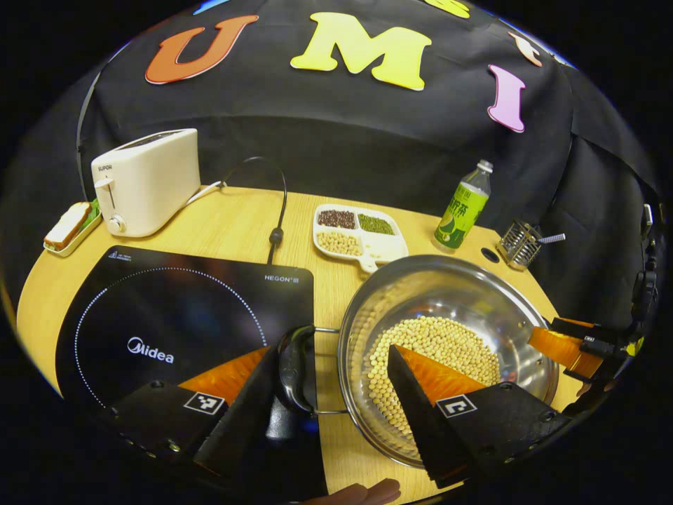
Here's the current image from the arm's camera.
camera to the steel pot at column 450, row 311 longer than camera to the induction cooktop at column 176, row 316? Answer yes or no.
Yes

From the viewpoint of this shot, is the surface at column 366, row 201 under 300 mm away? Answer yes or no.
No

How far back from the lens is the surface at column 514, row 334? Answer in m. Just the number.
0.193

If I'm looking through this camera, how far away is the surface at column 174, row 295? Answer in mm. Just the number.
164

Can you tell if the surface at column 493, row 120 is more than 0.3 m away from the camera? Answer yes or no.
Yes

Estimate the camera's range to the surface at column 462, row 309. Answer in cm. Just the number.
23.6

